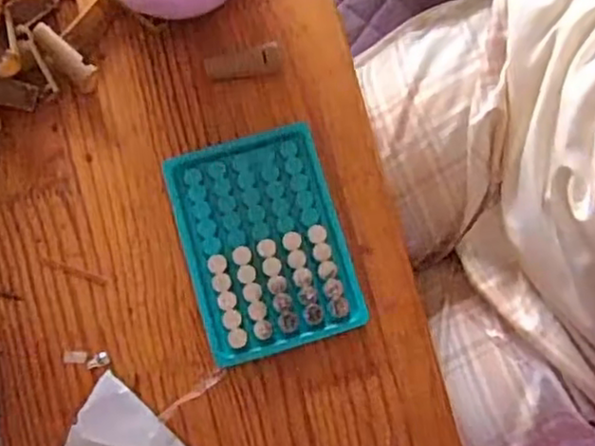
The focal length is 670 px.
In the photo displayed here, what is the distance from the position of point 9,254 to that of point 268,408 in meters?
0.185

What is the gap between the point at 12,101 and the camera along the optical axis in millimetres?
425

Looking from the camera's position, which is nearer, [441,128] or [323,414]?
[323,414]

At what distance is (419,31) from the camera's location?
0.466m

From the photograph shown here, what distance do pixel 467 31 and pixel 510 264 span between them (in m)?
0.162

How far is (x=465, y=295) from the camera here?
0.483 metres

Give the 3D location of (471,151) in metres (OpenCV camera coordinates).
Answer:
(0.114, -0.047, 0.437)

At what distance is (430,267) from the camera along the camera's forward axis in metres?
0.496

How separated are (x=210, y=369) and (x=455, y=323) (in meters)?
0.174

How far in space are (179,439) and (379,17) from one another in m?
0.376

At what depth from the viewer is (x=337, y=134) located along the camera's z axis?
16.92 inches

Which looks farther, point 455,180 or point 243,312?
point 455,180

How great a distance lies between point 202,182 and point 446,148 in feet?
0.527

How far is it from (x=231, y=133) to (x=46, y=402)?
0.200 m

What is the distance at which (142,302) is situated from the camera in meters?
0.410

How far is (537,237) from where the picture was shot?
0.416 meters

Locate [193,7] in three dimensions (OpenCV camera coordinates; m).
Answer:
(-0.064, -0.133, 0.409)

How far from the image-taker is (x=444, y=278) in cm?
49.1

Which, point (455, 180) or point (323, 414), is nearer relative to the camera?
point (323, 414)

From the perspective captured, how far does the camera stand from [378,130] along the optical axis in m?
0.442

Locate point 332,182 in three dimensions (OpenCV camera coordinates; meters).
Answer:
(0.022, -0.026, 0.422)
